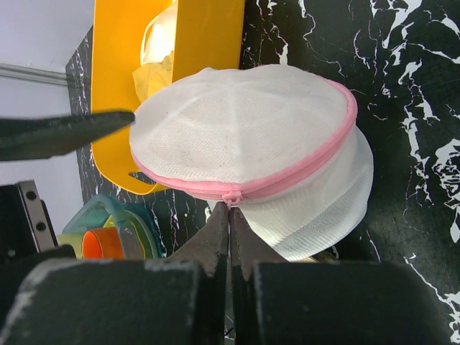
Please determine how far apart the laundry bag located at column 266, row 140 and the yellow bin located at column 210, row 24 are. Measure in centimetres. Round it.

22 cm

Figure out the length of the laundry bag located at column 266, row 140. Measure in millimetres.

183 mm

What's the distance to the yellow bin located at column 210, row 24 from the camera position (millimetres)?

313 mm

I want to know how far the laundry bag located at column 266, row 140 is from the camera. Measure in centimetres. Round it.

16 cm

